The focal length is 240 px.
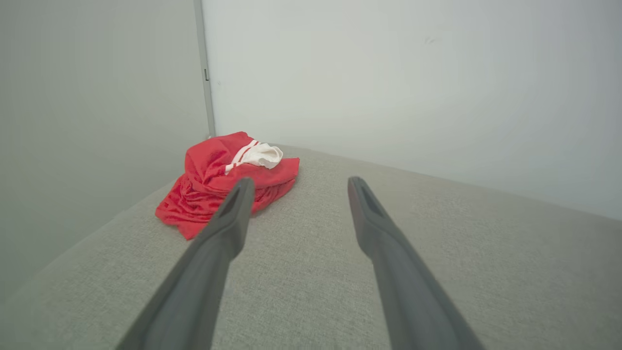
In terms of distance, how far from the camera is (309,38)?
2.093ft

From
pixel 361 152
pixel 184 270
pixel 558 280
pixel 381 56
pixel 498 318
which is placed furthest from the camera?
pixel 361 152

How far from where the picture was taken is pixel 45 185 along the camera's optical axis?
1.453 ft

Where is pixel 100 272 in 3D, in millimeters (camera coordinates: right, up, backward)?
(-220, -113, -242)

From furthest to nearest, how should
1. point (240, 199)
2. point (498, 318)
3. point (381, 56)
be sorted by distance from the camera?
point (381, 56) > point (498, 318) > point (240, 199)

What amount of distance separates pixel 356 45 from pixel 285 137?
345 mm

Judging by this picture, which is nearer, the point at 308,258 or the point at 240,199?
the point at 240,199

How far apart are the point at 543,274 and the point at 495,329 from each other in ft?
0.380

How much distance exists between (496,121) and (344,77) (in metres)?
0.396

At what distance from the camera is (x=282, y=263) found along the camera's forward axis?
257mm

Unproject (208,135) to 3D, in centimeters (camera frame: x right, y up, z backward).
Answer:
(-35.3, 11.1, -84.1)

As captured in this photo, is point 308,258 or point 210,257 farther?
point 308,258

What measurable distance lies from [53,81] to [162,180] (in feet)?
1.160

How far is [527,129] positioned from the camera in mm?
549

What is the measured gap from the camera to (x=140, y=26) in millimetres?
550

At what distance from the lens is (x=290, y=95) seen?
0.722 metres

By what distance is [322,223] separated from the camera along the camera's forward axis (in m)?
0.313

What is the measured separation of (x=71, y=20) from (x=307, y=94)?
0.534 m

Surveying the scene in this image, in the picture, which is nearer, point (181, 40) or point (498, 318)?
point (498, 318)

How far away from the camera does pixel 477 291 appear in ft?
0.774

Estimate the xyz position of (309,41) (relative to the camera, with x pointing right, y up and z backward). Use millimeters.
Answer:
(4, 342, -641)

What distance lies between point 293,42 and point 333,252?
592 millimetres

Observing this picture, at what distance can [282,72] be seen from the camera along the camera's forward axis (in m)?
0.702
